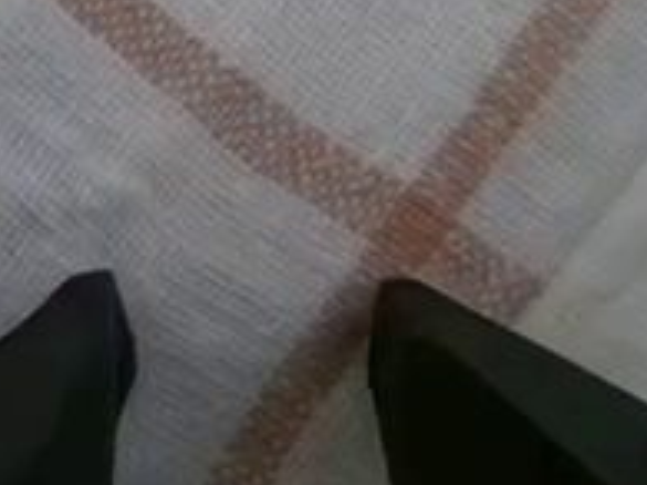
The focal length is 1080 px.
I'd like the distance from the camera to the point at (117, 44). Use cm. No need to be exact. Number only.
11
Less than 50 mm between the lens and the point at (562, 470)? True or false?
False.
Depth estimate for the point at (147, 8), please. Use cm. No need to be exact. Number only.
11
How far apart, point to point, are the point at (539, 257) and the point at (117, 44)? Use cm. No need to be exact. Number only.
5
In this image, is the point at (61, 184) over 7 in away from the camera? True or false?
False.
